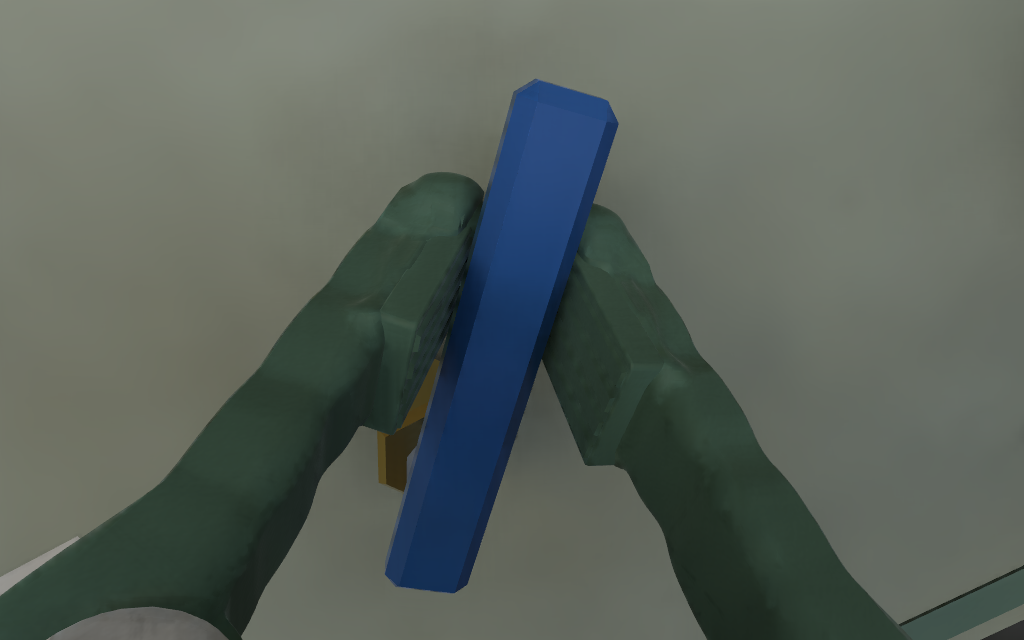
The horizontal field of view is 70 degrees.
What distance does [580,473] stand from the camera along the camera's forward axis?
196 mm

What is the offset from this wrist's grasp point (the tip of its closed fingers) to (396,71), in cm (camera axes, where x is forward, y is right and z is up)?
(1.5, -2.2, 4.0)

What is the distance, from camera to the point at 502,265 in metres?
0.112

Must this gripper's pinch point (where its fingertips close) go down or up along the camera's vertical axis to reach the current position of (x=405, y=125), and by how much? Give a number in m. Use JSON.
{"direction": "up", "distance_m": 0.030}

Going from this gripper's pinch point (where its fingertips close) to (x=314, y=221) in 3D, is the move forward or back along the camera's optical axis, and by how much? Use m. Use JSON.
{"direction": "forward", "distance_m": 0.025}

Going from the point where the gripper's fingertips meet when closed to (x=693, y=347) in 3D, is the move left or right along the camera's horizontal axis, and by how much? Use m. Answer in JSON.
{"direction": "right", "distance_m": 0.029}

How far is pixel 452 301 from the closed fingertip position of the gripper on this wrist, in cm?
1.8

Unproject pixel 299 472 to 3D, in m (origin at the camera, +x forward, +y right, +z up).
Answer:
(0.077, -0.023, -0.016)

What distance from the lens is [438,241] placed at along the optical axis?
0.371 feet

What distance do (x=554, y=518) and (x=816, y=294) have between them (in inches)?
3.60

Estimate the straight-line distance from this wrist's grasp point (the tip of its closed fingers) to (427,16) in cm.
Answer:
5.3

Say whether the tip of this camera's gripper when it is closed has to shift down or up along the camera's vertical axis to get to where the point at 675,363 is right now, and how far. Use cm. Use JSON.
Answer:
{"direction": "down", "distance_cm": 1.8}

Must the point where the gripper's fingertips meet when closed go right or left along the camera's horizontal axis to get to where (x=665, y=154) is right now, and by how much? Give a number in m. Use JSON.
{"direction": "right", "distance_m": 0.036}

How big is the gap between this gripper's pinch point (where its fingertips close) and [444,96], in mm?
42

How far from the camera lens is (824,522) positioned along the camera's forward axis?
215 mm

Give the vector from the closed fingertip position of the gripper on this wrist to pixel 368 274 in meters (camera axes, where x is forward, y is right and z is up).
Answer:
(-0.031, -0.019, -0.005)

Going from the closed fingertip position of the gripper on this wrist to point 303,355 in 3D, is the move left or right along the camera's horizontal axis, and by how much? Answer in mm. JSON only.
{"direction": "left", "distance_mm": 24}

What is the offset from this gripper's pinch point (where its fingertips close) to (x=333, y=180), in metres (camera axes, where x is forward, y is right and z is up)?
(0.022, -0.037, 0.018)

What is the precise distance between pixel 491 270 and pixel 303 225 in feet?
0.216

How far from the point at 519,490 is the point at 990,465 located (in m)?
0.141
